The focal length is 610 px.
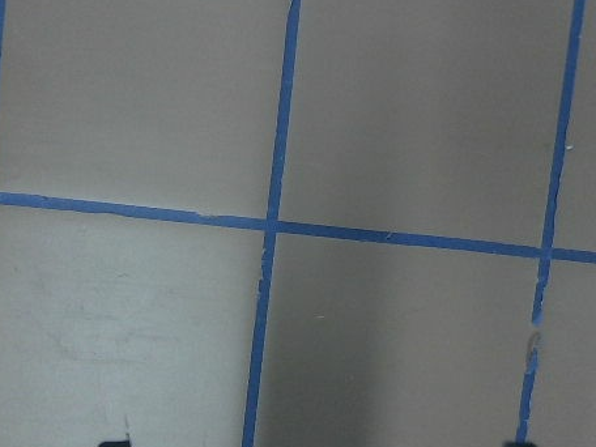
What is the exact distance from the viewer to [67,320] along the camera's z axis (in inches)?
19.77

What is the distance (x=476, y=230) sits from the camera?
21.07 inches

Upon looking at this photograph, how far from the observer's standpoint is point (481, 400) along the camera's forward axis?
541 millimetres

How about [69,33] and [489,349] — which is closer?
[69,33]

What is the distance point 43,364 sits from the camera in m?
0.501

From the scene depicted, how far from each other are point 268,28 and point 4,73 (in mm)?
222

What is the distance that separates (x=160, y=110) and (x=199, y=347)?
8.01 inches

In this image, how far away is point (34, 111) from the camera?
494 mm

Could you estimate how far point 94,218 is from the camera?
0.502 meters

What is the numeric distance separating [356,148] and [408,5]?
12.8 cm

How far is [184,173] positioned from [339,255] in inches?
5.87

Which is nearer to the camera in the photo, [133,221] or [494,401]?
[133,221]

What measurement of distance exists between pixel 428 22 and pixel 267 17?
0.448ft

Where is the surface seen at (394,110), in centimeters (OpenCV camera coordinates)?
(8.1, -9.6, 52.5)

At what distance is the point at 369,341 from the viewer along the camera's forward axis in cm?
52.9

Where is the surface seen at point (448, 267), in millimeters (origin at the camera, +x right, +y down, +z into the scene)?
(131, 38, 534)

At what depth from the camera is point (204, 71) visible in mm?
508

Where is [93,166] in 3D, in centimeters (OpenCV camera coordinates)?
(-17.1, -4.8, 50.1)

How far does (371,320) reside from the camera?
0.529 meters

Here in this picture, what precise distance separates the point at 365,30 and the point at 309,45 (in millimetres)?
49

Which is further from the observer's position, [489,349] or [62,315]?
[489,349]
